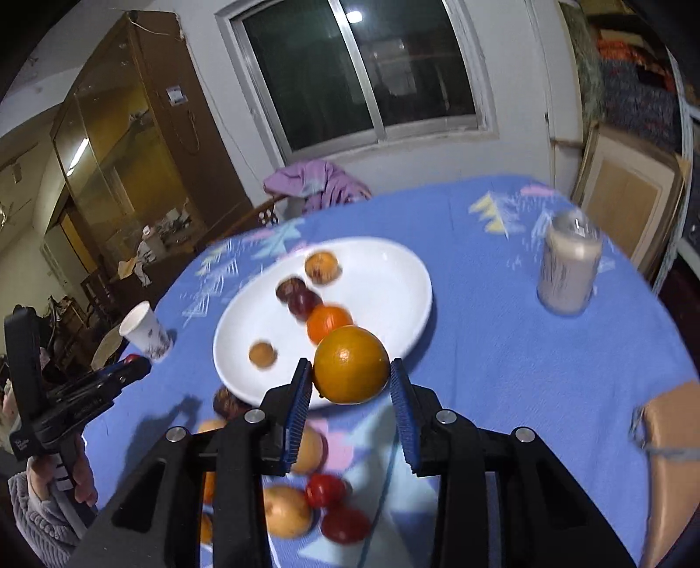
Prompt: what is distance of the yellow-orange fruit seen at (351,370) to the camera
No need to be exact.
Response: About 0.11 metres

Prompt: Check if the drink can seen at (569,271) is closer to camera than the plate seen at (394,280). (yes/no)
Response: Yes

Prompt: Find the real distance, not the image one, between the plate seen at (394,280) and the drink can seen at (569,271). No need to be exact.
Response: About 0.20 metres

Prompt: From the camera, how far is pixel (435,319)? No need to be exact.
Response: About 0.27 metres

Prompt: For this image, determine the depth of pixel (404,325). No need to be exact.
Response: About 0.26 metres

